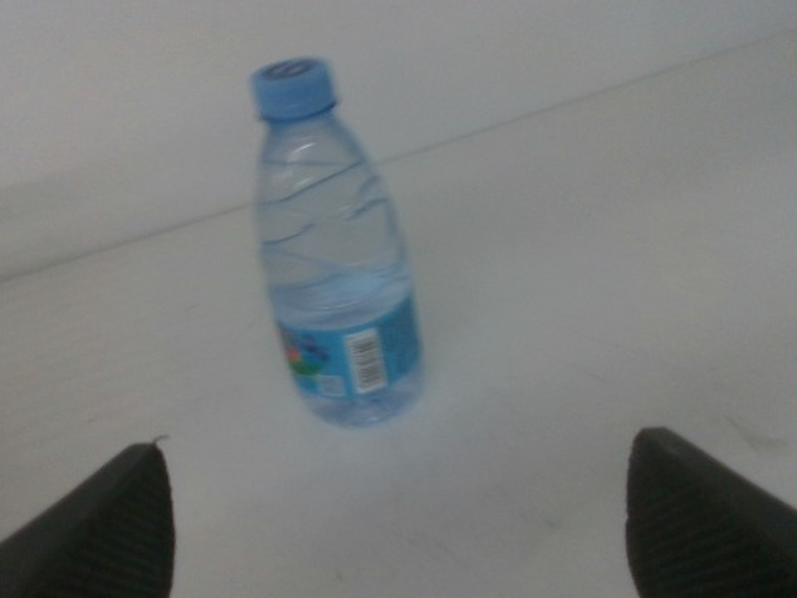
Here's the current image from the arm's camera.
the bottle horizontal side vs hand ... left
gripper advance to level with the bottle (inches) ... 8
